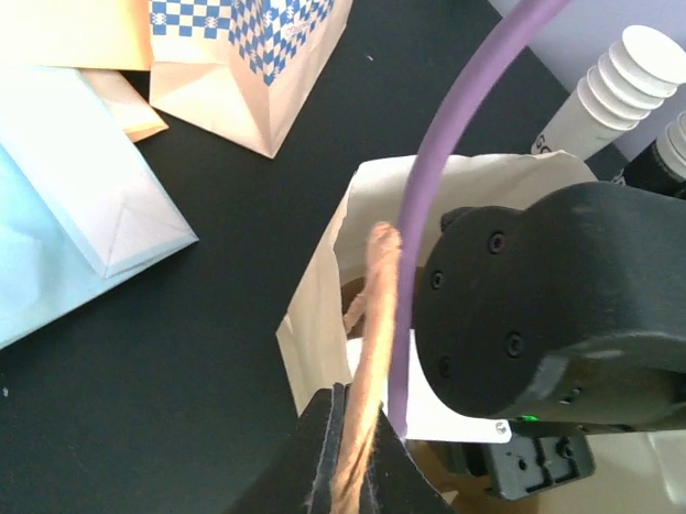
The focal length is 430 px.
**Question:** Camera distance of the spot at <173, 476>?
**Answer:** 13.3 inches

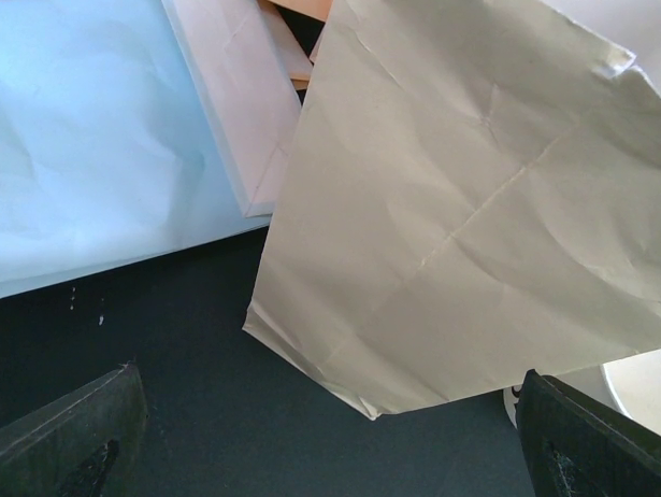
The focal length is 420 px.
**Question:** Camera distance of the spot at <299, 60>?
**Answer:** 16.5 inches

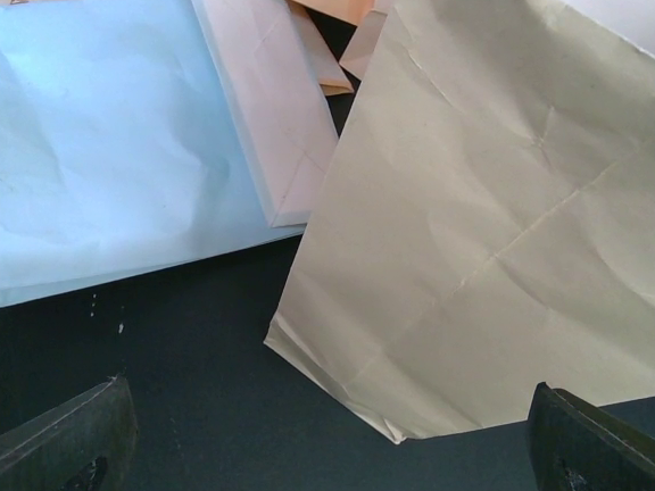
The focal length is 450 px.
**Question:** Camera distance of the spot at <499, 472>?
**Answer:** 11.5 inches

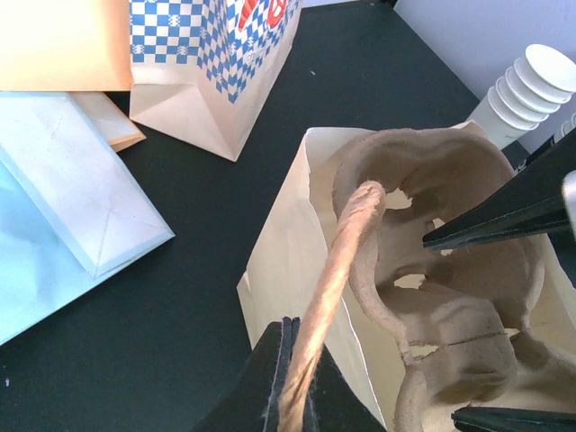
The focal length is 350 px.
**Question:** Camera distance of the spot at <234, 346>?
**Answer:** 14.6 inches

